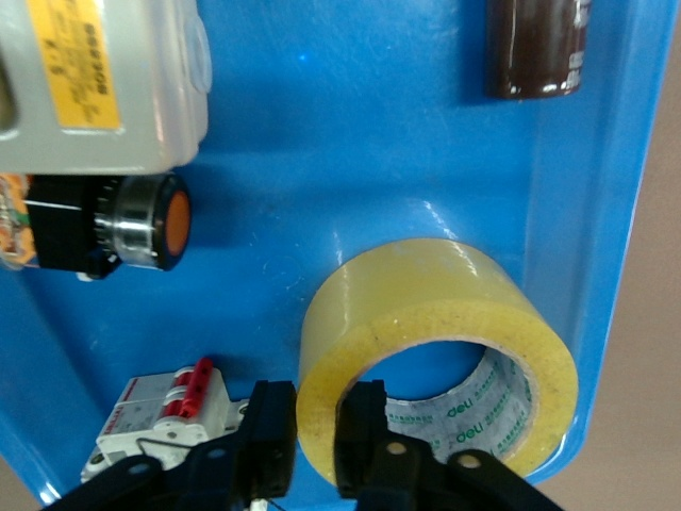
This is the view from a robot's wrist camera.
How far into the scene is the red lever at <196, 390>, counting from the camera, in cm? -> About 18.3 cm.
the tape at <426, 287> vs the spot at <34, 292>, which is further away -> The spot at <34, 292>.
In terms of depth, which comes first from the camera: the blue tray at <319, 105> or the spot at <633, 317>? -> The blue tray at <319, 105>.
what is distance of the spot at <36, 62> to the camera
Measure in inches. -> About 3.6 in.
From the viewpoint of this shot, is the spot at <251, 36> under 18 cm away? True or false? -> True.
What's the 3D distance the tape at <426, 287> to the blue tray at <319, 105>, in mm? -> About 75 mm.
